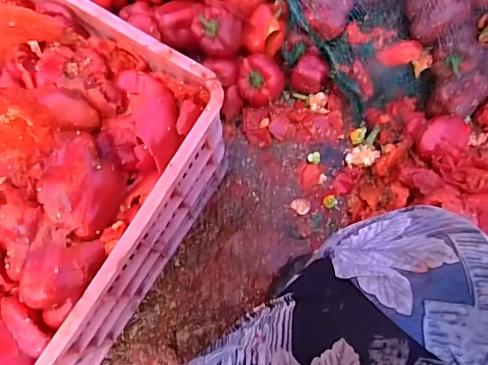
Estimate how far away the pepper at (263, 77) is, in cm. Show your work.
Edges: (260, 53), (260, 106)
Actual size ≈ 9.6 cm
Size in pixels = 106 - 53 = 53 px
Focal length ≈ 440 px
Depth = focal length × actual size / size in pixels = 440 × 9.6 / 53 = 79.7 cm
